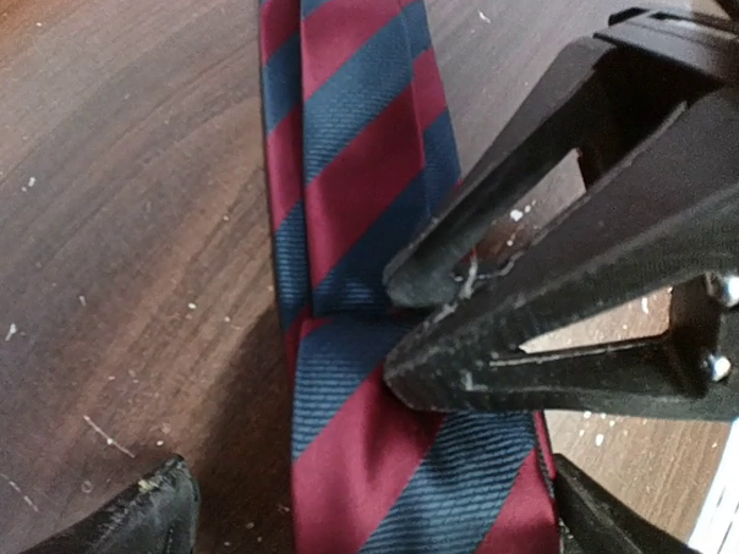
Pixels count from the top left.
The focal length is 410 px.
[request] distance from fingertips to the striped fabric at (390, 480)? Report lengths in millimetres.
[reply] The gap is 22 millimetres.
